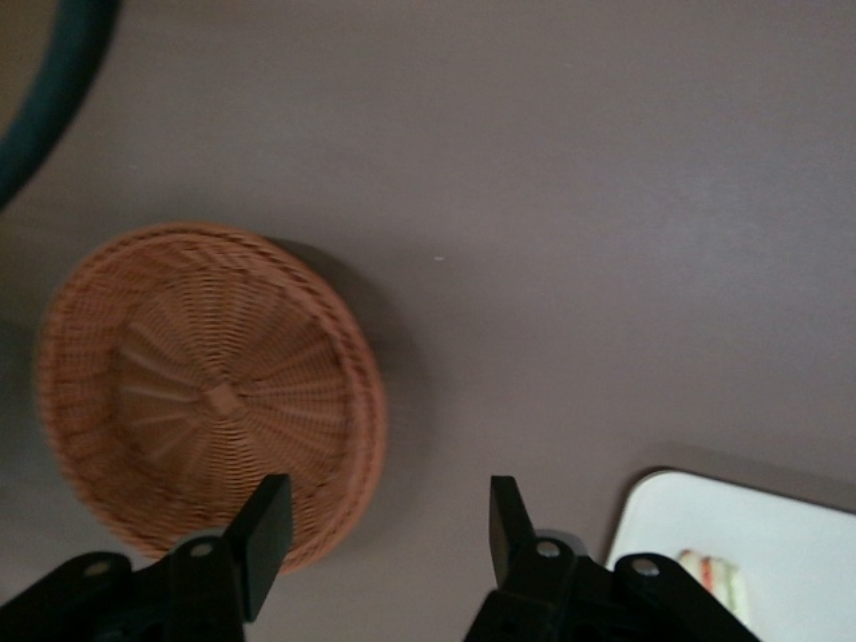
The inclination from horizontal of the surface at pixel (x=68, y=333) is 58°.
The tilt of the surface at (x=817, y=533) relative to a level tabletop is 1°.
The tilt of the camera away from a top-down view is 14°.
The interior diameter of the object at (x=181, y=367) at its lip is 27.1cm.
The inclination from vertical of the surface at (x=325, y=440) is 88°.
